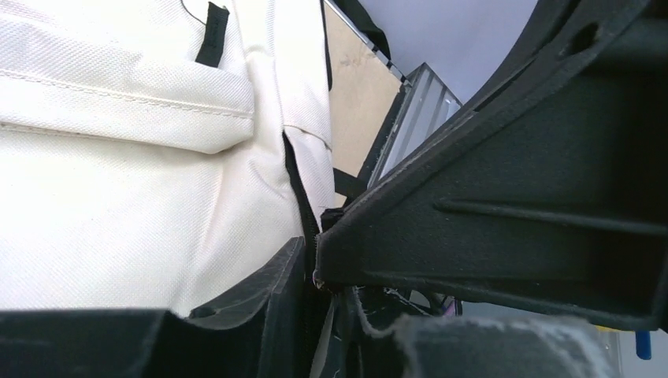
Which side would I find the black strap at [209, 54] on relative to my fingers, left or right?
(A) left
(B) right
(A) left

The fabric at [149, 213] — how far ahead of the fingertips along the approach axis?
1.3 cm

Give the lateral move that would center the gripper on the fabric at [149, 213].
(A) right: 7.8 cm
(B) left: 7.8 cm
(B) left: 7.8 cm

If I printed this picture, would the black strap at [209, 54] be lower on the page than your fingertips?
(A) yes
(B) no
(B) no

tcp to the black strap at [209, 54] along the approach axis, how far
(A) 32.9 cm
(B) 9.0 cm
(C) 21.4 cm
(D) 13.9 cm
(B) 9.0 cm

